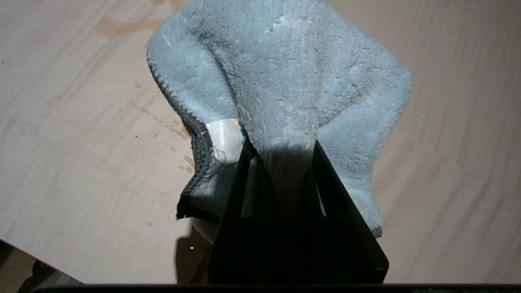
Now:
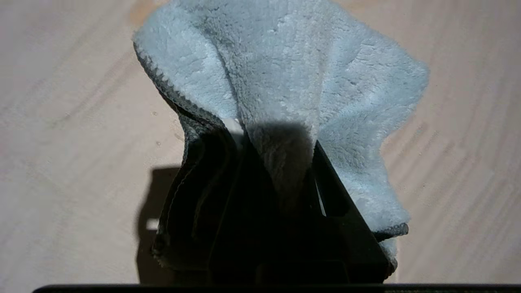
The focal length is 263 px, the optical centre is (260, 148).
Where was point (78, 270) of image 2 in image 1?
[71, 196]
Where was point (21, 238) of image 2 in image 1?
[32, 176]
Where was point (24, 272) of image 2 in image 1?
[35, 198]
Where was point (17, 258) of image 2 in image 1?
[30, 188]
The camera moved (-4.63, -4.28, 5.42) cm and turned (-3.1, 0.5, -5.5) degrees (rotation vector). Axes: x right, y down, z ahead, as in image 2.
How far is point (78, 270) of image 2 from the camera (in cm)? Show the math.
In image 1: (71, 196)
Lens distortion: small
With the camera's turn undone = (71, 196) rotated by (3.1, -0.5, 5.5) degrees = (66, 163)
Parallax in y = 163 − 270 = -107 px
Pixels from centre = 163 − 148 = 15 px
Depth = (focal length × move down − pixels from centre × move ahead) ÷ parallax = (263 × (-4.28) − 15 × 5.42) ÷ (-107) = (-1125.64 − 81.3) ÷ (-107) = -1206.94 ÷ (-107) = 11.3 cm
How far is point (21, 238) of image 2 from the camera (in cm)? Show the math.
In image 1: (32, 176)
Lens distortion: small
With the camera's turn undone = (32, 176) rotated by (3.1, -0.5, 5.5) degrees = (27, 140)
Parallax in y = 140 − 238 = -98 px
Pixels from centre = 140 − 148 = -8 px
Depth = (focal length × move down − pixels from centre × move ahead) ÷ parallax = (263 × (-4.28) − (-8) × 5.42) ÷ (-98) = (-1125.64 − (-43.36)) ÷ (-98) = -1082.28 ÷ (-98) = 11.0 cm
